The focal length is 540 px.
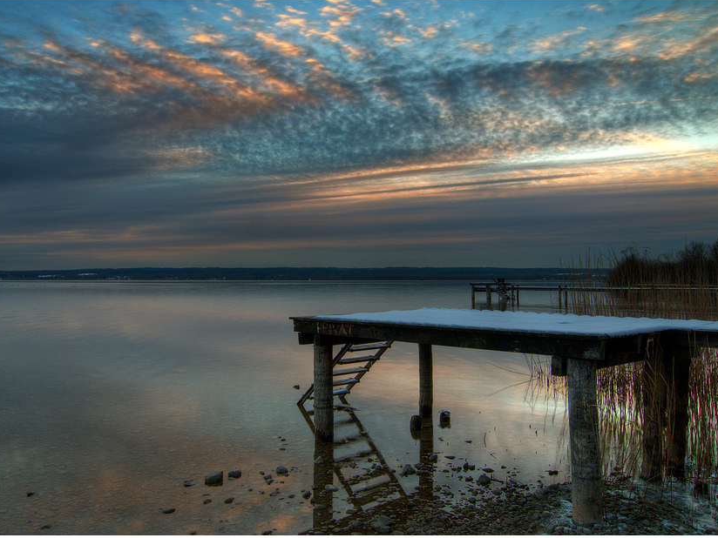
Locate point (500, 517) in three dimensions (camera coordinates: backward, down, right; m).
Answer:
(-5.54, 2.52, 1.43)

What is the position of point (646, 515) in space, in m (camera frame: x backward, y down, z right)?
(-5.50, 2.47, 2.87)

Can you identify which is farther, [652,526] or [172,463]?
[172,463]

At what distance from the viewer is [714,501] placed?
596 cm

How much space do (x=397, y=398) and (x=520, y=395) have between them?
2573 millimetres

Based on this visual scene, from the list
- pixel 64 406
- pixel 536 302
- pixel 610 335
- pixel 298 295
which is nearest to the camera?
pixel 610 335

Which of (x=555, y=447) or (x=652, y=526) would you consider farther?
(x=555, y=447)

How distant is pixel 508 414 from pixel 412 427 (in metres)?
2.07

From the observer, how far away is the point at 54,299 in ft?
181

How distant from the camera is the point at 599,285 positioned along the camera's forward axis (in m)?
10.2

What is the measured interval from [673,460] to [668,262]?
20.6 ft

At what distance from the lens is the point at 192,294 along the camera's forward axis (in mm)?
64962

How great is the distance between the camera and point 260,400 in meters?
11.4

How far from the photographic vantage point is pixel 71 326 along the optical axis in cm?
2772

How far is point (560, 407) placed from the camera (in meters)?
10.2

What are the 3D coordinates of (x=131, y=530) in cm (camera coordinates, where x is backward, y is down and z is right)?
(-555, 270, -235)

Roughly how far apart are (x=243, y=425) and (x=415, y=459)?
3366mm

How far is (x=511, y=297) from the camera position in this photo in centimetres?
2921

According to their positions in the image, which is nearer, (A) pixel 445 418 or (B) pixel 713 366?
(B) pixel 713 366

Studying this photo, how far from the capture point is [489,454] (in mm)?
7743

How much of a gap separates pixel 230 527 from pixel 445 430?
444 cm

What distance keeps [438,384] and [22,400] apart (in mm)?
9349

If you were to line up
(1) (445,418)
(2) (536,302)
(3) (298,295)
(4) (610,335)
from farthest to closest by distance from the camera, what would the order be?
(3) (298,295) → (2) (536,302) → (1) (445,418) → (4) (610,335)
